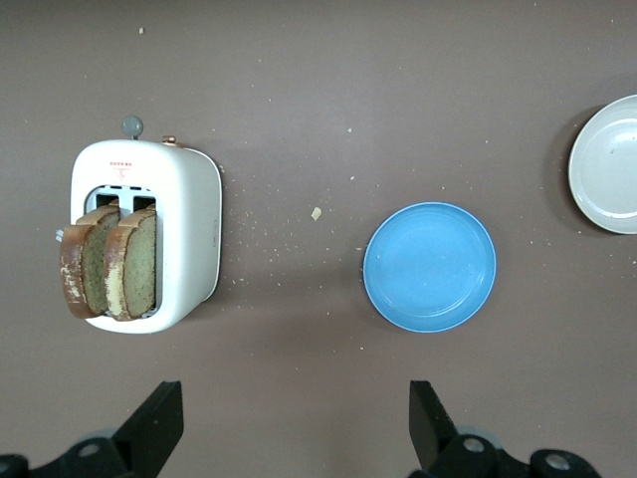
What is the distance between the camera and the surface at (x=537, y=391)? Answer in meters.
Maybe 0.622 meters.
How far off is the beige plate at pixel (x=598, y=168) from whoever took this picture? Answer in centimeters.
Somewhere near 55.2 centimeters.
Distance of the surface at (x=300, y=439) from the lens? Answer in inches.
It's roughly 25.1 inches from the lens.
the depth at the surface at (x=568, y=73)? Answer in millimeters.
I'd estimate 551 millimeters.
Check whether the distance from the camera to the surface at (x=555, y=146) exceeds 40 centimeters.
yes
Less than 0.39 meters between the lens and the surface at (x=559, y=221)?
no
